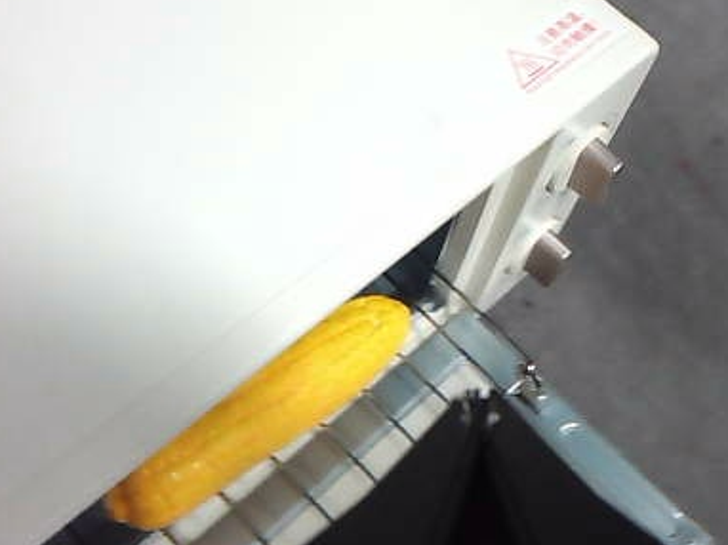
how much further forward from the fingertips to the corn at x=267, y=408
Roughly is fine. 178 mm.
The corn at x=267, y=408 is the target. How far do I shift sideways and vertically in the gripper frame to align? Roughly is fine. 81 mm to the left, 100 mm down.
